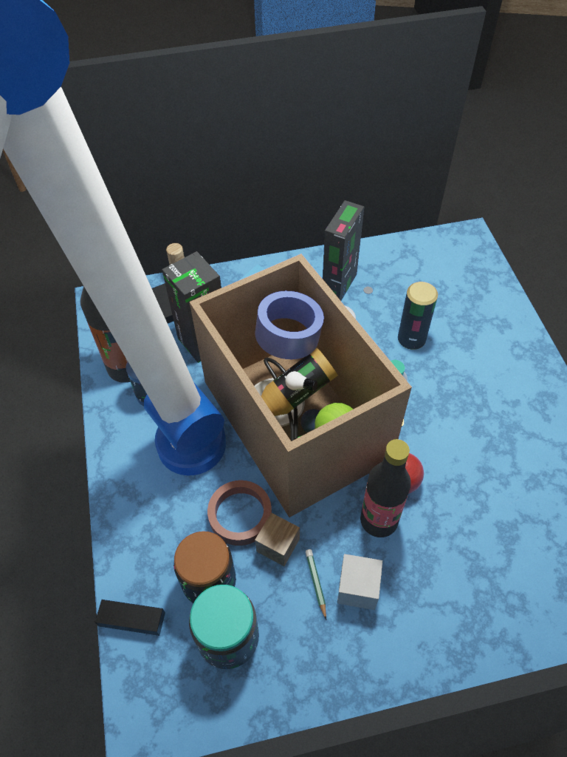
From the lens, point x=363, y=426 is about 38 inches away.
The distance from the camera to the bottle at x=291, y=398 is 41 inches.
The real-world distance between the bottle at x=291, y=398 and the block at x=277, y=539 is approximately 8 inches.
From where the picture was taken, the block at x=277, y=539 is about 39 inches away.
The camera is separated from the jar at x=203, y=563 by 36 inches.
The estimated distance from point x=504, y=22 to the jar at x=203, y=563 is 139 inches.
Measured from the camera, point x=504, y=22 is 137 inches away.
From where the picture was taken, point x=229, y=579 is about 37 inches away.
